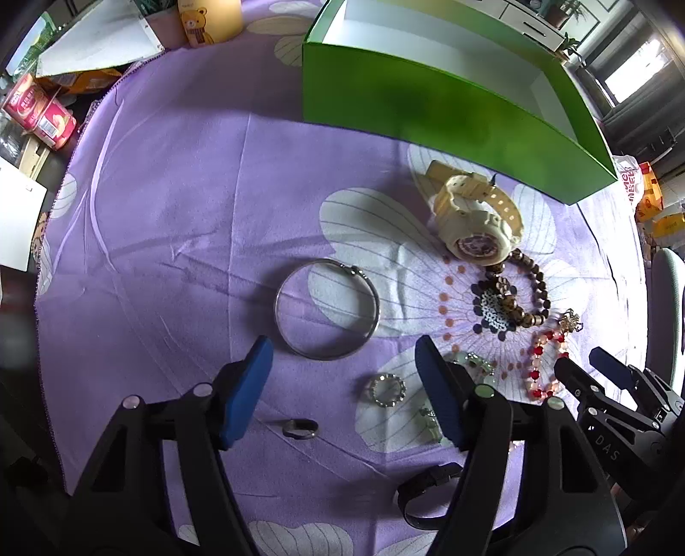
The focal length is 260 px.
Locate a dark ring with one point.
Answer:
[300,427]

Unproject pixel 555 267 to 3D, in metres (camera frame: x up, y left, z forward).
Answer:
(0.004, -0.189, 0.178)

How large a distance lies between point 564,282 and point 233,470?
0.993 feet

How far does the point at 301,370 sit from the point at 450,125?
0.606 ft

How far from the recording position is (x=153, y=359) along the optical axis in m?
0.13

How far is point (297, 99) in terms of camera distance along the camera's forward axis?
0.576ft

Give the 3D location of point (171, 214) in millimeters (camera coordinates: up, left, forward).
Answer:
(39, 116, 148)

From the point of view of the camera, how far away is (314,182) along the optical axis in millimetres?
163

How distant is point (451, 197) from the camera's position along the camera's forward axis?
0.14 m

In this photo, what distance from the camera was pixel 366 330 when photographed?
15.1 cm

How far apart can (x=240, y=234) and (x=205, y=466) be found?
0.13 metres

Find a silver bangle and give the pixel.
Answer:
(327, 308)

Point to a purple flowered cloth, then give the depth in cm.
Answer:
[171,205], 14.9 cm

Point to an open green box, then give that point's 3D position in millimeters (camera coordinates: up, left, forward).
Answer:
(450, 99), at (105, -66, 126)

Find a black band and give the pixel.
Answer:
[420,488]

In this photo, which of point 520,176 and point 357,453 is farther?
point 520,176

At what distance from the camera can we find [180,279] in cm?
14.2

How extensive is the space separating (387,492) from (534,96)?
45.9cm

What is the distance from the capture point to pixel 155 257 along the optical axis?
14.2 cm

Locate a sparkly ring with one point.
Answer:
(385, 388)

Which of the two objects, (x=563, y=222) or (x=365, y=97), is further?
(x=563, y=222)

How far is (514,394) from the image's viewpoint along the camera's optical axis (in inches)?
6.09

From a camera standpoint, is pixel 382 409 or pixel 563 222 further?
pixel 563 222
